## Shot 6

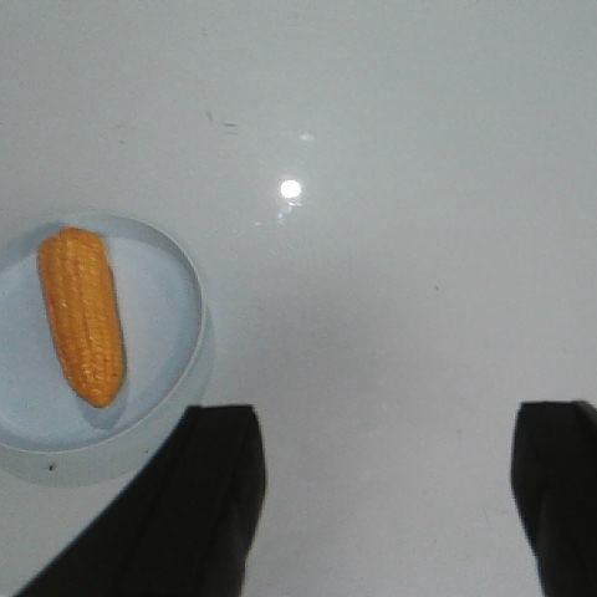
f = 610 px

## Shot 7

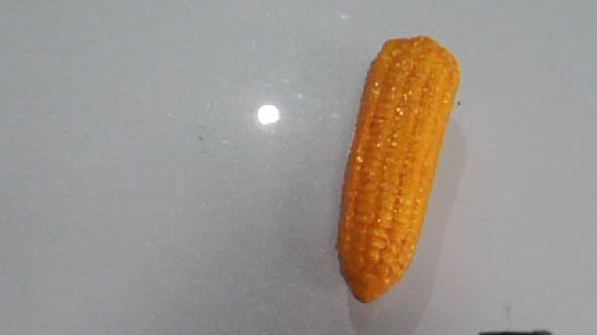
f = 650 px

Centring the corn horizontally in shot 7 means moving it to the left.
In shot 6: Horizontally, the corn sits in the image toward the left.
